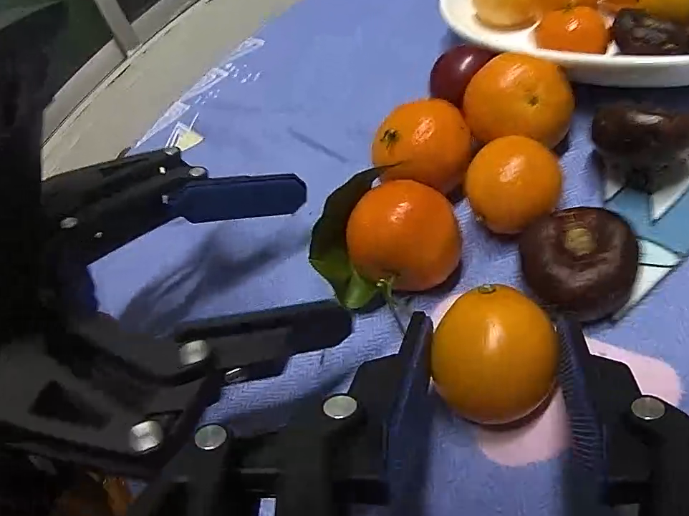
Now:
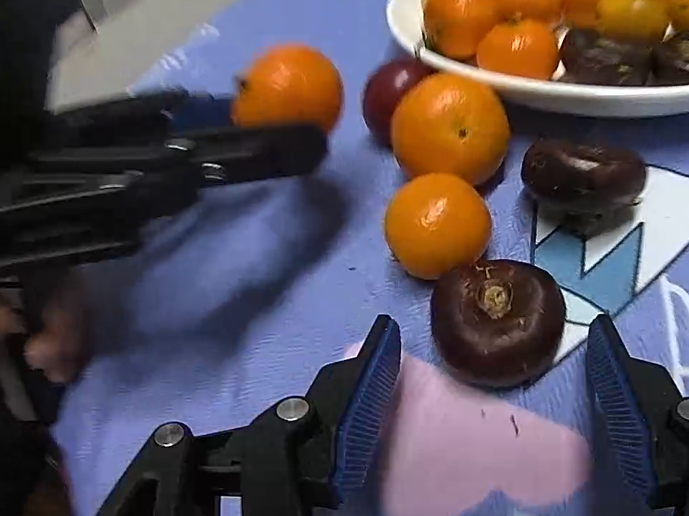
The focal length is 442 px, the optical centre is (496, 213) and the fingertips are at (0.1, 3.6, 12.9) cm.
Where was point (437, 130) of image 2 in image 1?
[509, 100]
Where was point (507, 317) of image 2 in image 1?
[593, 253]
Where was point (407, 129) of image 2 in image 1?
[479, 101]
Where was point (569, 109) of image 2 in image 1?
[622, 83]
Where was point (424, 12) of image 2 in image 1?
[475, 5]
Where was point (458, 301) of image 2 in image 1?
[544, 243]
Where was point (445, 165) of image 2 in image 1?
[518, 129]
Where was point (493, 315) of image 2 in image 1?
[578, 253]
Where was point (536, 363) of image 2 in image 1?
[621, 294]
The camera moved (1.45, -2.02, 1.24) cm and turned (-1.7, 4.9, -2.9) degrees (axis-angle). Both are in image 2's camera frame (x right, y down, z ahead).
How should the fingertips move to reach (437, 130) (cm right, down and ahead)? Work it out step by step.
In image 1: (509, 100)
Lens distortion: small
With the camera's turn undone = (509, 100) rotated by (1.7, -4.9, 2.9) degrees = (477, 86)
Disparity in y = 86 - 130 = -44 px
Pixels from centre = 86 - 213 = -127 px
Depth = (focal length * move down - pixels from centre * move ahead) / disparity = (442 * (-2.02) - (-127) * 1.24) / (-44) = (-892.84 - (-157.48)) / (-44) = -735.36 / (-44) = 16.7 cm
Right of the camera = (x - centre x) * depth / focal length = (437 - 496) * 16.7 / 442 = -2.2 cm
Down from the camera = (y - centre y) * depth / focal length = (130 - 213) * 16.7 / 442 = -3.1 cm
From the fingertips = (right, down, depth) - fingertips = (-2.2, -3.1, 16.7) - (0.1, 3.6, 12.9) = (-2.3, -6.7, 3.8) cm
Would closing now pinch that exact spot? no
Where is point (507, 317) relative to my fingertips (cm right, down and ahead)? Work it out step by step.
In image 1: (593, 253)
Lens distortion: small
With the camera's turn undone = (593, 253) rotated by (1.7, -4.9, 2.9) degrees = (552, 243)
Disparity in y = 243 - 317 = -74 px
Pixels from centre = 243 - 213 = 30 px
Depth = (focal length * move down - pixels from centre * move ahead) / disparity = (442 * (-2.02) - 30 * 1.24) / (-74) = (-892.84 - 37.2) / (-74) = -930.04 / (-74) = 12.6 cm
Right of the camera = (x - centre x) * depth / focal length = (507 - 496) * 12.6 / 442 = 0.3 cm
Down from the camera = (y - centre y) * depth / focal length = (317 - 213) * 12.6 / 442 = 3.0 cm
From the fingertips = (right, down, depth) - fingertips = (0.3, 3.0, 12.6) - (0.1, 3.6, 12.9) = (0.2, -0.6, -0.3) cm
Would closing now pinch that exact spot? yes
